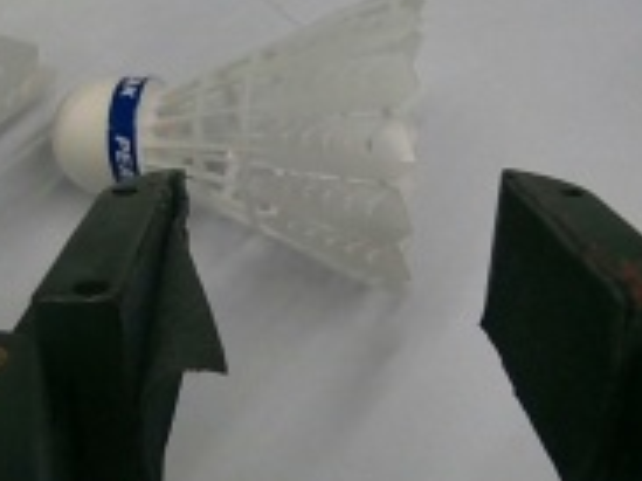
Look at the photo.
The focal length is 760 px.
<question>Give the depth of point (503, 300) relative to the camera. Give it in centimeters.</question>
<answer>11.3 cm</answer>
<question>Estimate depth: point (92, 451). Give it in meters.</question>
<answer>0.081 m</answer>
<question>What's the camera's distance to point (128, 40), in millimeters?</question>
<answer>189 mm</answer>
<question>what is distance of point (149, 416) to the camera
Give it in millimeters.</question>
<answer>87 mm</answer>
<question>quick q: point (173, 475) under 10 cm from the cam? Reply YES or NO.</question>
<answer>NO</answer>
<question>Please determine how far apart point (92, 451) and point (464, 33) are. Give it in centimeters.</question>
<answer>16.2 cm</answer>
